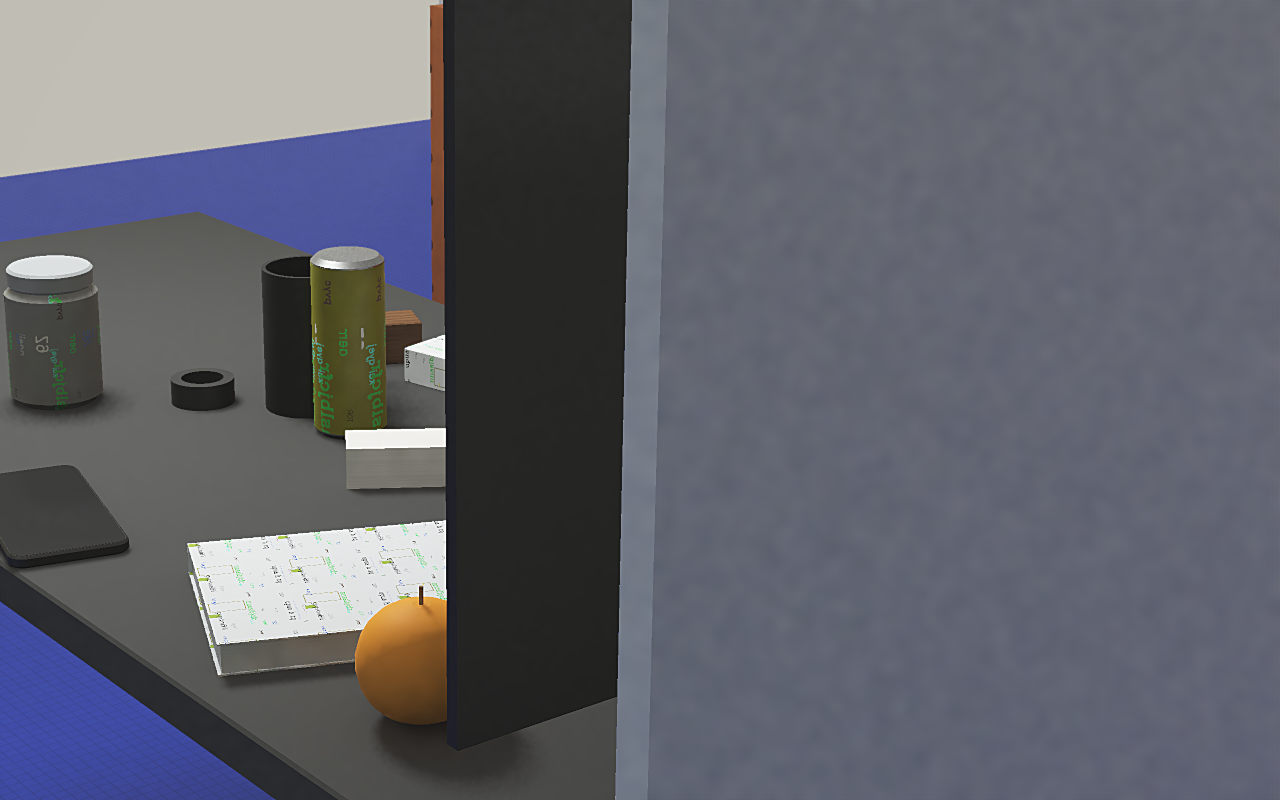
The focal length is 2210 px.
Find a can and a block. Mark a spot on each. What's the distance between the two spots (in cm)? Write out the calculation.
Can: pixel (348, 340), depth ≈ 158.1 cm
Block: pixel (395, 458), depth ≈ 151.2 cm
Difference in the image plane ≈ 9.3 cm
Depth difference = 158.1 - 151.2 = 6.9 cm
Straight-line distance = √(difference in the image plane² + depth difference²) = √(9.3² + 6.9²) = 11.6 cm
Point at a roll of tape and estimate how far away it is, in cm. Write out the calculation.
Position in the image: (202, 389)
Edges: (171, 389), (234, 389)
Apparent size = 234 - 171 = 63 px
True size ≈ 4.7 cm
Depth = focal length × true size / apparent size = 2210 × 4.7 / 63 = 164.9 cm
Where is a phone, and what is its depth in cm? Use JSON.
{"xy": [54, 518], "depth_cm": 142.9}
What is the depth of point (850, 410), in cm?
91.1
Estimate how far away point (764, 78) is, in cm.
83.0
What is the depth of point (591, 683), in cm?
103.1
